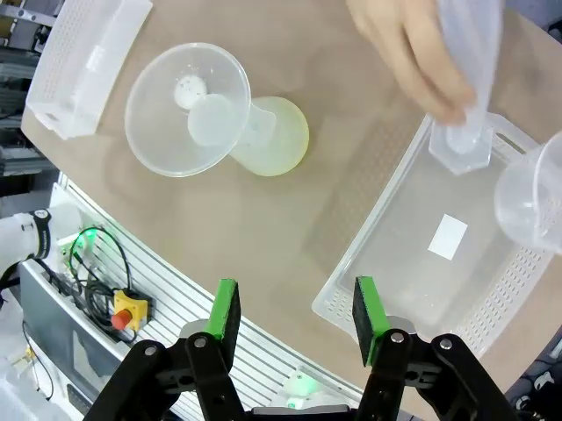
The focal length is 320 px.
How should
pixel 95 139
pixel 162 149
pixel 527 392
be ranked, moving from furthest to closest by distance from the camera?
pixel 527 392 → pixel 95 139 → pixel 162 149

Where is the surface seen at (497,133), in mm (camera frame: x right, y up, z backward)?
(242, 92, -296)

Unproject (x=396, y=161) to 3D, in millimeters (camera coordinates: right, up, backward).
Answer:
(141, 66, -377)

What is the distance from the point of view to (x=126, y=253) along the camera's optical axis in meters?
0.71

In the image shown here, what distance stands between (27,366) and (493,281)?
4.872 feet

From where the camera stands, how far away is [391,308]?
401mm

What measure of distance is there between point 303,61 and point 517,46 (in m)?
0.30

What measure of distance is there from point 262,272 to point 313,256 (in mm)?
79

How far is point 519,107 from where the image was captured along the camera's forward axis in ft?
1.04

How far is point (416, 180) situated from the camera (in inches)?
14.65

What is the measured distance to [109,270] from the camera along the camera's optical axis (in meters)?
0.74

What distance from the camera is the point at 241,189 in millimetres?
442

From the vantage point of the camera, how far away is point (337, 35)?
37.3cm

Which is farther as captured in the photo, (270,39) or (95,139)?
(95,139)

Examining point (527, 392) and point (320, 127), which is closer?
point (320, 127)

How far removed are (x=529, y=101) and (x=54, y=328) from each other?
127.4 cm

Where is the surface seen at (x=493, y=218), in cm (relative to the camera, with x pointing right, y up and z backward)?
(26.8, -0.5, -34.7)

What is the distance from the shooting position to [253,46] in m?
0.41

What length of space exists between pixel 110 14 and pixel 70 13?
0.09 metres

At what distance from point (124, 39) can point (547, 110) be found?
2.173ft

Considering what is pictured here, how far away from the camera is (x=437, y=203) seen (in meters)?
0.37

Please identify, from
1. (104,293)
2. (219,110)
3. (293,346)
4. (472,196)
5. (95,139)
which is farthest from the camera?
(104,293)

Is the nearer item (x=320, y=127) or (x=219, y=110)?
(x=219, y=110)
